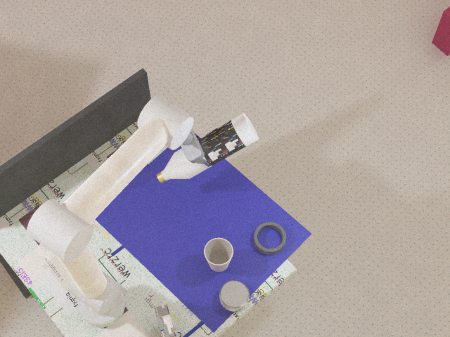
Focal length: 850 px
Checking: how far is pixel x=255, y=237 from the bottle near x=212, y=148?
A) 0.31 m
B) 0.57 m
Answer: A
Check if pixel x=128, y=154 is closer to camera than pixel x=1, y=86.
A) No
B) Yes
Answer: B
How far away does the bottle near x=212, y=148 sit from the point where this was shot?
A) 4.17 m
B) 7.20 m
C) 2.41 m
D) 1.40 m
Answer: C
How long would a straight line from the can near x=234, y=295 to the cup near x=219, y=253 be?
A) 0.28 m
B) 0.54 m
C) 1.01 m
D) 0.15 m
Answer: D
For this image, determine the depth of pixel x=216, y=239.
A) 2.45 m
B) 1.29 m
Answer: A
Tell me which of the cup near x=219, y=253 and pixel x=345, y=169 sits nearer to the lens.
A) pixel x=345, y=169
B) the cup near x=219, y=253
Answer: B
